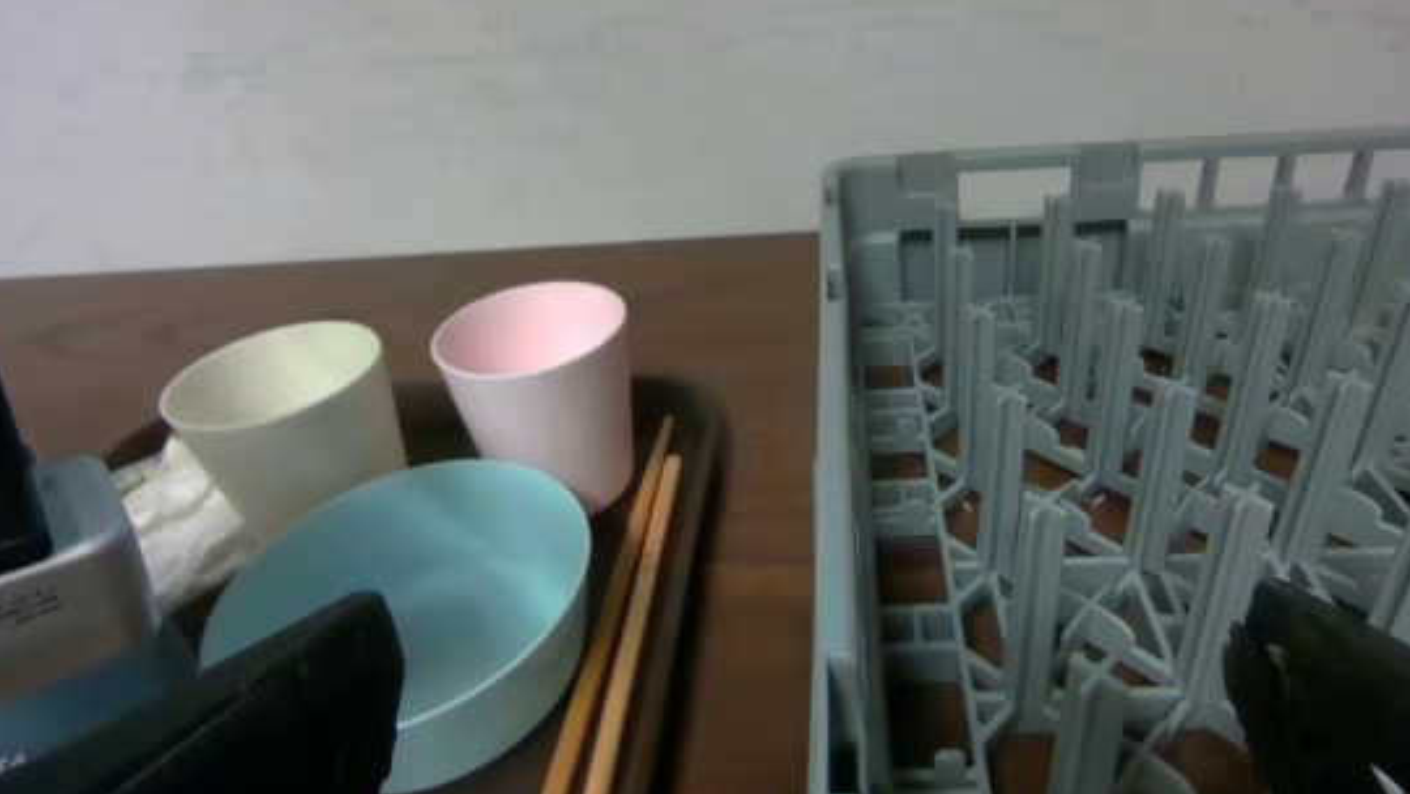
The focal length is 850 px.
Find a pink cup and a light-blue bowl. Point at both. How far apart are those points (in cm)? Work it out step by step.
Pink cup: at (533, 343), depth ≈ 37.6 cm
Light-blue bowl: at (458, 536), depth ≈ 33.4 cm
Gap across the image ≈ 7.9 cm
Depth gap = 37.6 - 33.4 = 4.2 cm
Straight-line distance = √(gap across the image² + depth gap²) = √(7.9² + 4.2²) = 8.9 cm
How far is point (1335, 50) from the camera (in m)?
0.551
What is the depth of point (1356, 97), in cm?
56.5
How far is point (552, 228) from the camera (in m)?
0.633
